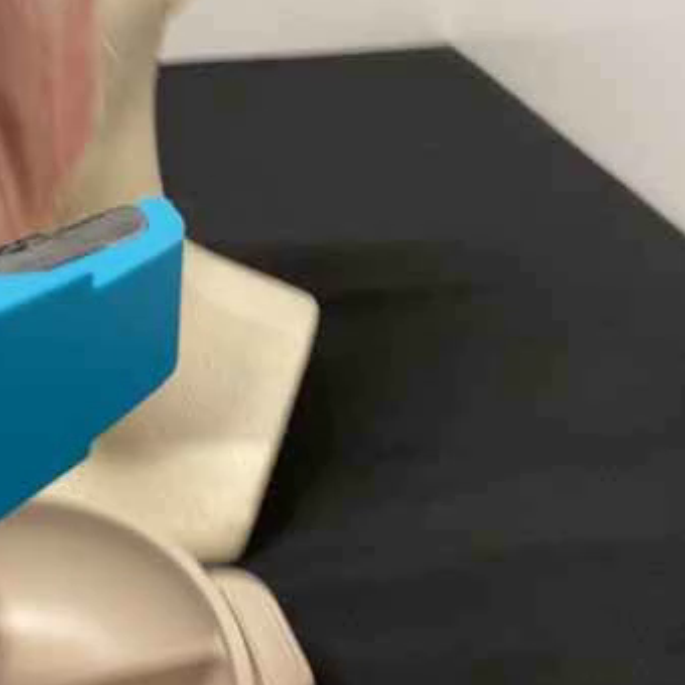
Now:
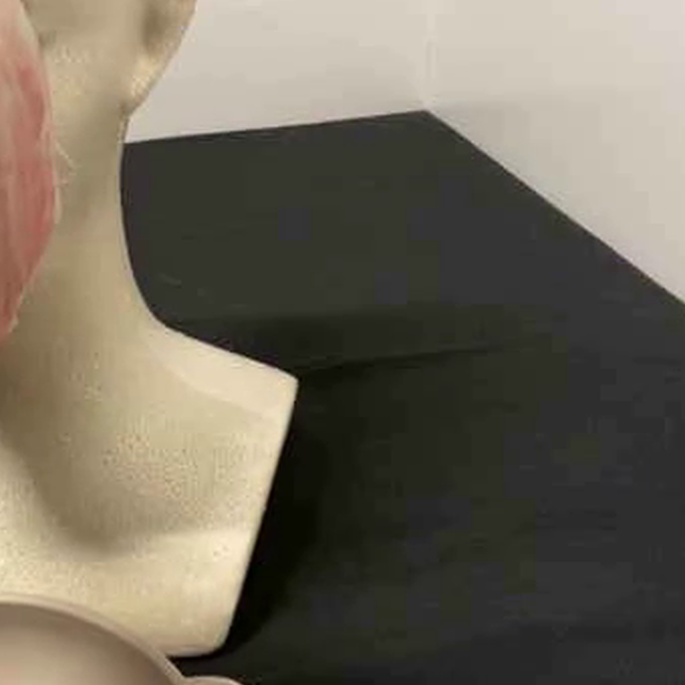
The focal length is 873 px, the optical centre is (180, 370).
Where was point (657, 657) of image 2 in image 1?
[664, 579]
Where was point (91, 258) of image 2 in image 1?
[127, 163]
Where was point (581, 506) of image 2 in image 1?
[595, 436]
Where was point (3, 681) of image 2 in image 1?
[25, 574]
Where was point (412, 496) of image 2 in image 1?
[428, 421]
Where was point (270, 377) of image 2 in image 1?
[295, 297]
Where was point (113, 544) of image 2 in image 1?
[136, 451]
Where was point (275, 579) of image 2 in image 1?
[291, 493]
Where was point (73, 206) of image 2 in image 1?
[113, 106]
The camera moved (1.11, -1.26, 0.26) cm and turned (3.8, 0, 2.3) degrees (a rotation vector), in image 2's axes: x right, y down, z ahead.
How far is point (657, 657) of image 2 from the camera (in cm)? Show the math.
Match in image 1: (664, 579)
Lens distortion: too large to triangulate
Depth ≈ 33.8 cm
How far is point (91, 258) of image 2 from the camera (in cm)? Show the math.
Match in image 1: (127, 163)
Lens distortion: small
Corrected for the turn = (127, 163) rotated by (-3.8, 0, -2.3) degrees = (121, 226)
Parallax in y = 226 − 258 = -32 px
Pixels from centre = 226 − 370 = -144 px
Depth = (focal length × move down − pixels from centre × move ahead) / parallax = (873 × (-1.26) − (-144) × 0.26) / (-32) = (-1099.98 − (-37.44)) / (-32) = -1062.54 / (-32) = 33.2 cm
